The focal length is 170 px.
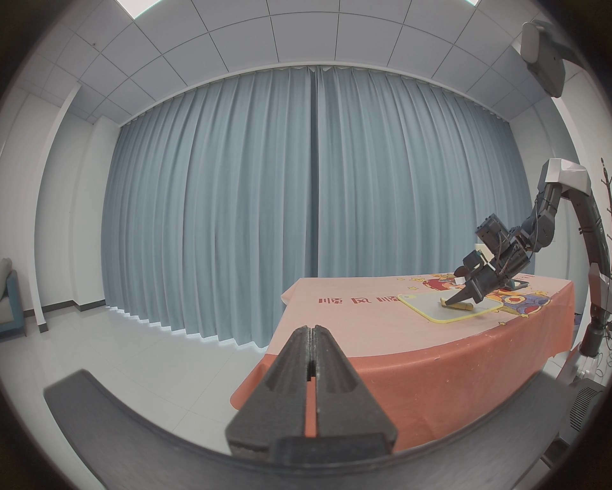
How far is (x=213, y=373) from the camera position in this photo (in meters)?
0.87

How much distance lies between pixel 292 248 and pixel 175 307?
4.319 ft

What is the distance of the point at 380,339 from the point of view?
0.24 metres

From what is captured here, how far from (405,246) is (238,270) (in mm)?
1367

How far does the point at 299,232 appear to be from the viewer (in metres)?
1.23

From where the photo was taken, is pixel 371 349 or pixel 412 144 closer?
pixel 371 349

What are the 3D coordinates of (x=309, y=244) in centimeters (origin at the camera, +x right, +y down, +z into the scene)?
(2.6, -1.0, 122.8)

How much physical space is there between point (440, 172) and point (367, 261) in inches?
43.20

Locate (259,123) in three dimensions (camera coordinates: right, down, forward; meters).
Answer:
(-0.415, -1.100, 1.254)

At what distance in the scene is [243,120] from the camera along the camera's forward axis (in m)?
1.25

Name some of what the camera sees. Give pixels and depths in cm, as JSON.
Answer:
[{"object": "board", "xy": [445, 315], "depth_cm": 27.2}]

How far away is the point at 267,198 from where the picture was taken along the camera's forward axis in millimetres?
1263

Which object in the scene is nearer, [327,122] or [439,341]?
[439,341]

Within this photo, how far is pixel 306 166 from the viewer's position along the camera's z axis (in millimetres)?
1217

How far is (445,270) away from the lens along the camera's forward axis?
3.951ft

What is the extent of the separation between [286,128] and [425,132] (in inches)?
51.86

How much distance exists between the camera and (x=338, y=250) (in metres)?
1.24

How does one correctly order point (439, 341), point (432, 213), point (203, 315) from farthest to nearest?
point (203, 315), point (432, 213), point (439, 341)
